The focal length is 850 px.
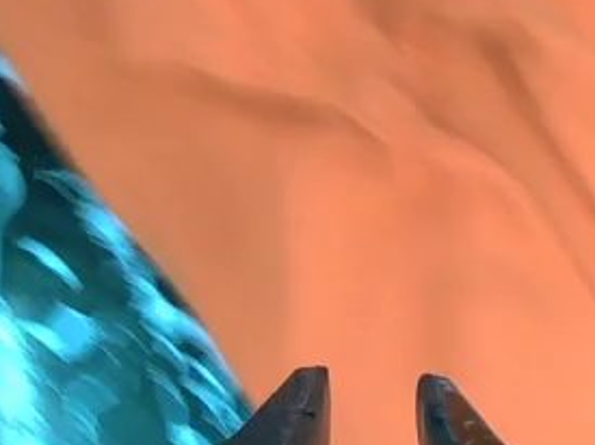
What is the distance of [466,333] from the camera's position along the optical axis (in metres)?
0.252

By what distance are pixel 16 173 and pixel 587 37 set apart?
16.9cm

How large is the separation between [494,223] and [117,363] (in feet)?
0.388

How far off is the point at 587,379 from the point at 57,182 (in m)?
0.169

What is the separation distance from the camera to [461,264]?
9.89 inches

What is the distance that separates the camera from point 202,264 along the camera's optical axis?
0.248m

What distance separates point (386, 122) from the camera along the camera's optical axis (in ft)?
0.811

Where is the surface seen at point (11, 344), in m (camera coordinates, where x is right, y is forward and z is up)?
(-0.080, 0.244, -0.035)

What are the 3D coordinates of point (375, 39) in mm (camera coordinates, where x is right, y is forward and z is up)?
(23, 246, 52)

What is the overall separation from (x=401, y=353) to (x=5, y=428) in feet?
0.381

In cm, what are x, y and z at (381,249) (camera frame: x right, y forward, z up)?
(2.5, 25.0, -0.8)

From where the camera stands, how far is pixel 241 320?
25.0cm

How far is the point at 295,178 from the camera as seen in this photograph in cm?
24.7

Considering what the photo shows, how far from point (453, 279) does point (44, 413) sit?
12.5 centimetres

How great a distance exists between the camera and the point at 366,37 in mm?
246

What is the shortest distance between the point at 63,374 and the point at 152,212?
0.174ft

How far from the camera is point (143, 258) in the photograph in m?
0.247

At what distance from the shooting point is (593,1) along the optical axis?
0.250 m
